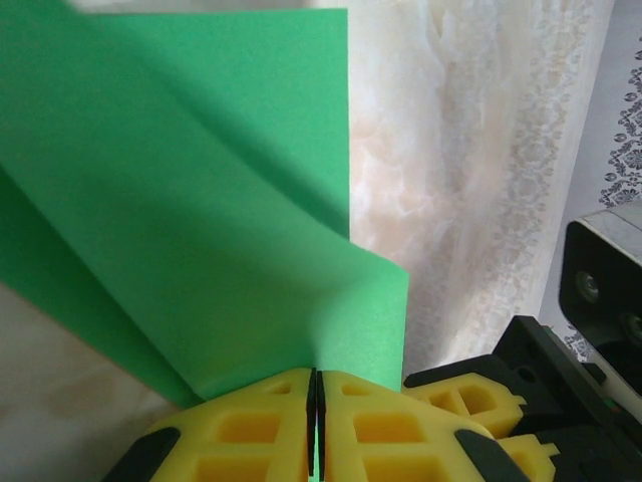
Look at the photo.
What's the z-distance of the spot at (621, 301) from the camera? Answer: 113 mm
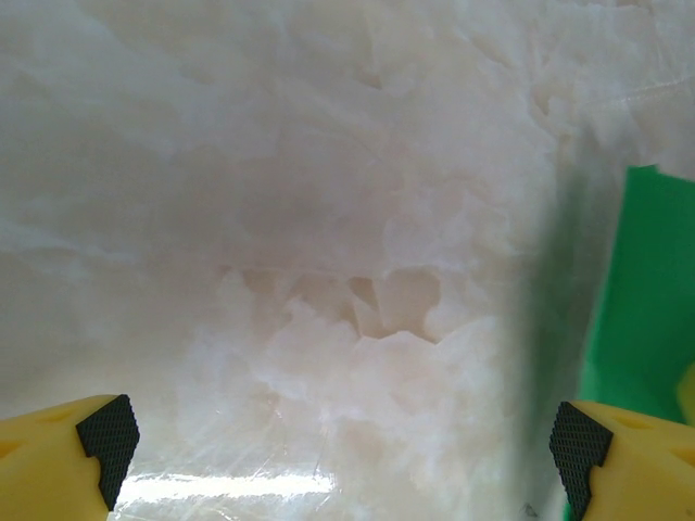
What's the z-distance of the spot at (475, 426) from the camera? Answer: 177 mm
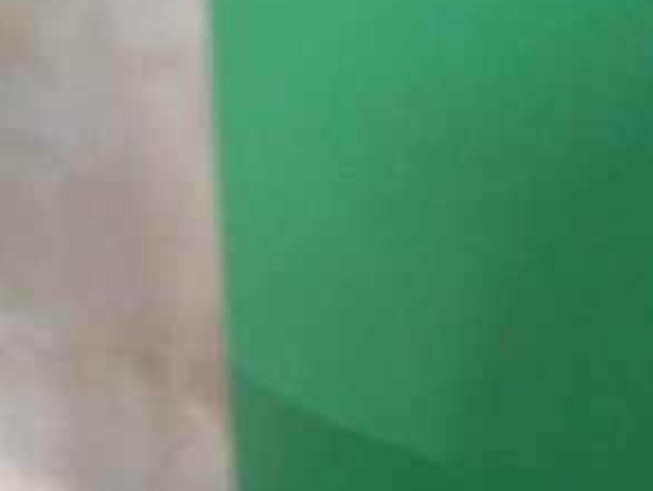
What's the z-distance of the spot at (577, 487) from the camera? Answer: 100 mm
